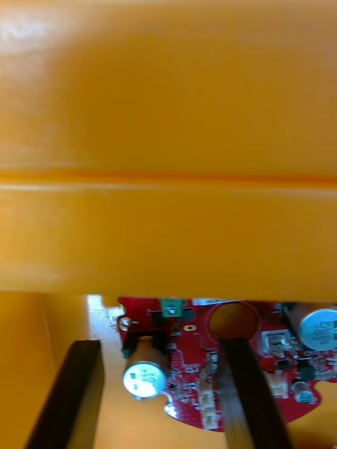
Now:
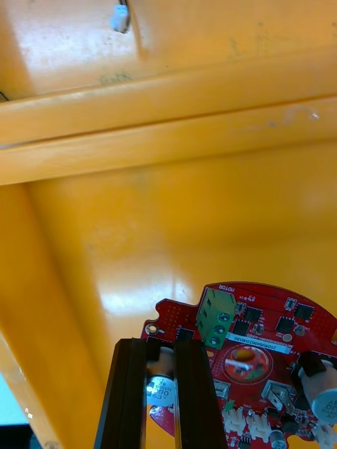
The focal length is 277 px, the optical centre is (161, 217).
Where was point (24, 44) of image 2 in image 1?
out of view
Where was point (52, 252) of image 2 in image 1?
[41, 328]
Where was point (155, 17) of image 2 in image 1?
out of view
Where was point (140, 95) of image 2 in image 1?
out of view
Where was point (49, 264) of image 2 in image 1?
[34, 349]
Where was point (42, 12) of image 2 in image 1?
out of view
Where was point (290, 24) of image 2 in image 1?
out of view
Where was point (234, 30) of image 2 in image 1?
out of view
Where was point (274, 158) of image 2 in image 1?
out of view
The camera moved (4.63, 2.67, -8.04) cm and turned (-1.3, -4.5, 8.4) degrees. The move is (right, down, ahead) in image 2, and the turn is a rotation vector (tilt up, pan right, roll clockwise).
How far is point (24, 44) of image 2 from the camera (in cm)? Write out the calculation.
In image 1: out of view, so can't triangulate
Depth ≈ 15.1 cm
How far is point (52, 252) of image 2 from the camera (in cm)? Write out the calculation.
In image 1: (41, 328)
Lens distortion: small
Without the rotation = (41, 328) rotated by (1.3, 4.5, -8.4) degrees = (83, 332)
Shift in y = 332 - 252 = 80 px
Pixels from centre = 332 - 217 = 115 px
Depth = (focal length * move down - pixels from centre * move ahead) / shift = (277 * 2.67 - 115 * (-8.04)) / 80 = (739.59 - (-924.6)) / 80 = 1664.19 / 80 = 20.8 cm
